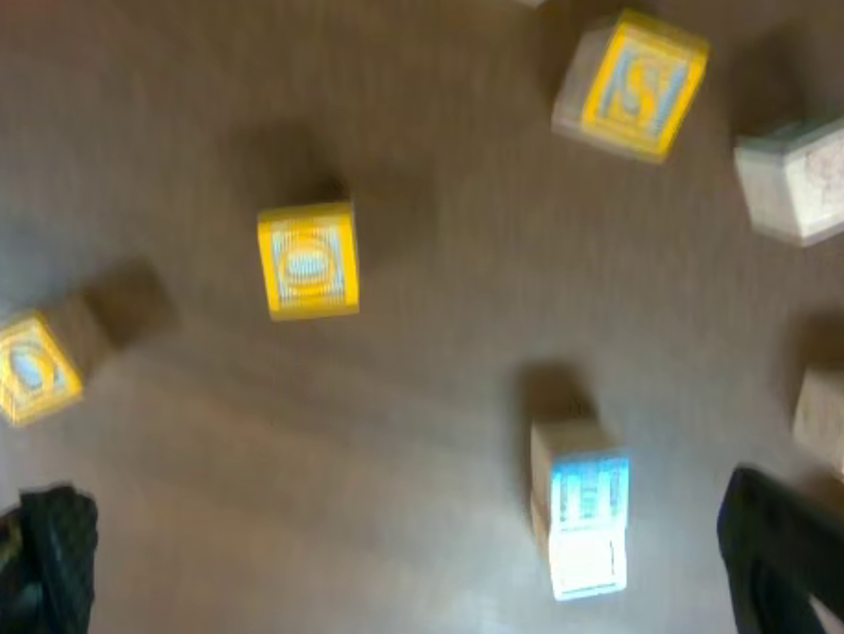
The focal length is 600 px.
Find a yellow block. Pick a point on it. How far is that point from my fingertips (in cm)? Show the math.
Where the fingertips would meet: at (383, 517), depth ≈ 9.5 cm
Yellow block: at (304, 234), depth ≈ 19.3 cm
Forward = object depth - fingertip depth = 19.3 - 9.5 = 9.8 cm
Right of the fingertips ≈ -2.6 cm
Down from the fingertips ≈ -5.6 cm
Distance = √(forward² + right² + down²) = √(9.8² + (-2.6)² + (-5.6)²) = 11.6 cm
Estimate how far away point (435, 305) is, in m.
0.24
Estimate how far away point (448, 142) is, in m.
0.22
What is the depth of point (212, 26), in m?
0.20
